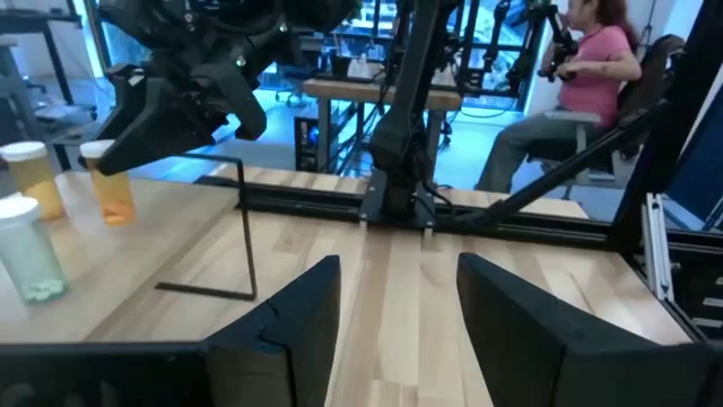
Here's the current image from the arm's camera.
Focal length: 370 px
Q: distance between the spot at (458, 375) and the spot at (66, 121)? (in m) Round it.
Between the spot at (458, 375) and the spot at (66, 121), the distance is 4.15m.

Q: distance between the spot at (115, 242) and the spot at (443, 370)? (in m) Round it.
Between the spot at (115, 242) and the spot at (443, 370), the distance is 0.32m.

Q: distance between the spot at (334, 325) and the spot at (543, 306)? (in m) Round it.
Between the spot at (334, 325) and the spot at (543, 306), the distance is 0.05m.

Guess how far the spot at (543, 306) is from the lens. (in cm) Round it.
The estimated depth of the spot at (543, 306) from the camera is 7cm.

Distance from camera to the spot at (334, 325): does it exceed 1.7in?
Yes

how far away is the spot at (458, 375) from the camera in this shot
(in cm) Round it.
From the viewpoint of this photo, the spot at (458, 375) is 36cm away.

